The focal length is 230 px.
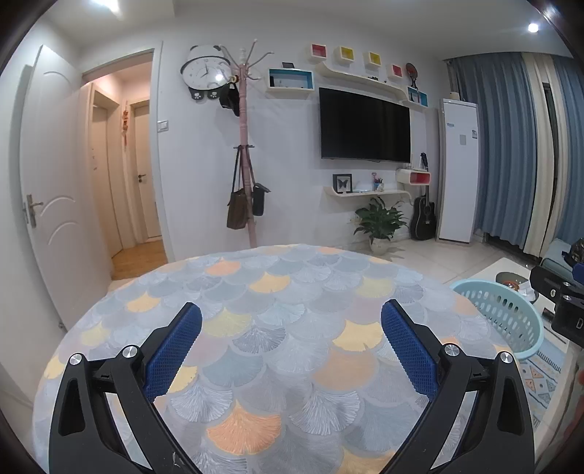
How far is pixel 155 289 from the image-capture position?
11.59 inches

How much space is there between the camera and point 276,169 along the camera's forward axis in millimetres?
1690

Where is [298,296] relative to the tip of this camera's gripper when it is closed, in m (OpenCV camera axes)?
(0.007, 0.035, 0.150)

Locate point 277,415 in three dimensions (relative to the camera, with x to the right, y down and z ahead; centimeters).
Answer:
(-1.2, 13.4, 13.5)

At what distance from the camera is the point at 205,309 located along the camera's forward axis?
261 millimetres

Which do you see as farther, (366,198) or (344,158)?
(366,198)

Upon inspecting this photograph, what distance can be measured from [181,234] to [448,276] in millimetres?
2232

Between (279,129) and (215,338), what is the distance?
1687 mm

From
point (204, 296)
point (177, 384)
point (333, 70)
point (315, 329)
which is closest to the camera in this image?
point (177, 384)

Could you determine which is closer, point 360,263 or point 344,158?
point 360,263

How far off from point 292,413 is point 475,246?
2.938m

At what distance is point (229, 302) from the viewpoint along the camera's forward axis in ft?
0.898

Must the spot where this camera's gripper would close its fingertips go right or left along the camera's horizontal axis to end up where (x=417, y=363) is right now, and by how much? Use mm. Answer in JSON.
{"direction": "right", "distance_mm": 48}

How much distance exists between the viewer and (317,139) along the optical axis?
170.5 centimetres

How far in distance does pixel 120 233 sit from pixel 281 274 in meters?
3.184

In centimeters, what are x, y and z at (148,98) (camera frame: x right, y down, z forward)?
(-192.7, -190.5, 206.7)

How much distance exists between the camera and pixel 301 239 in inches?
76.82

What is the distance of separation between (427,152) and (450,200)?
0.616 m

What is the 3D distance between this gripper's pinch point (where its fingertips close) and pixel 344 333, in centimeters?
11.7

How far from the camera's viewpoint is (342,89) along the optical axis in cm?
160.8

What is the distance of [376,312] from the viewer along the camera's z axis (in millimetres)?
240

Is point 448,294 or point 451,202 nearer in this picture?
point 448,294

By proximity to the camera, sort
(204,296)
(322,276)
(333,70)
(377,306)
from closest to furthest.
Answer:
1. (377,306)
2. (204,296)
3. (322,276)
4. (333,70)

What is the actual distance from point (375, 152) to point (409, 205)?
798 mm

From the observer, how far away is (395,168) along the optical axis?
2.054m

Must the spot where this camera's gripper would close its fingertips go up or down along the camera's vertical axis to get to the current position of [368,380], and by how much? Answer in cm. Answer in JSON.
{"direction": "down", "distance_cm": 8.5}

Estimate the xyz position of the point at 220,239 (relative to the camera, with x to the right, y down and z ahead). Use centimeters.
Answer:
(-57.3, -1.9, 172.0)
